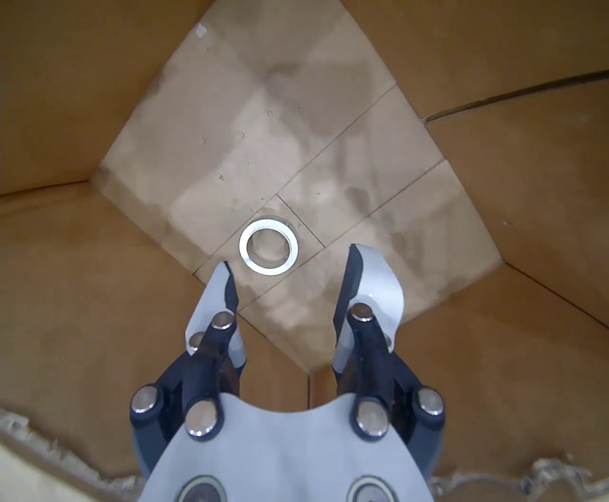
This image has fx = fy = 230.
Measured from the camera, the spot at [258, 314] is 0.233 metres away.
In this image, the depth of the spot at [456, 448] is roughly 0.131 metres.
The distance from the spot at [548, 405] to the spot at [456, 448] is 0.057 metres.
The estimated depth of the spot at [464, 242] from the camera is 0.197 metres.
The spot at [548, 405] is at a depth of 0.115 metres.
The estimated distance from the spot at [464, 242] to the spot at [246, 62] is 0.221 metres.
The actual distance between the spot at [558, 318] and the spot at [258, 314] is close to 0.234 metres.
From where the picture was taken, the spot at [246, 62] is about 0.149 metres away.
